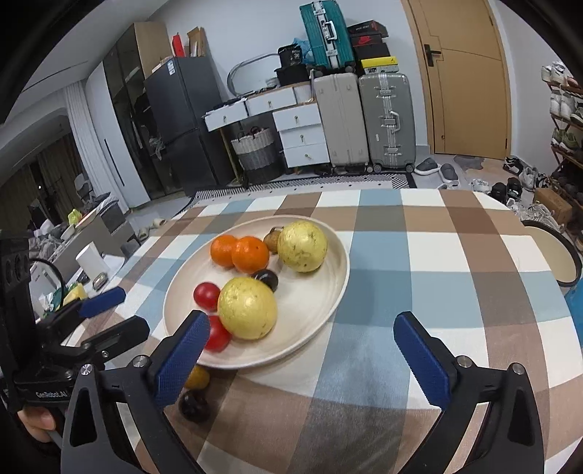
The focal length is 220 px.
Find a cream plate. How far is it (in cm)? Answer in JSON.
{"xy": [306, 298], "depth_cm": 20.8}
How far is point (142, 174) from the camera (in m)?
2.29
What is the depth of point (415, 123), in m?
1.59
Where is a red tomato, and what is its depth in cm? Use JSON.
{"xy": [219, 340], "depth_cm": 16.9}
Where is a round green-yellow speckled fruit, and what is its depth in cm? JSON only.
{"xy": [247, 306], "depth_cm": 15.8}
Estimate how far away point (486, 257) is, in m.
0.18
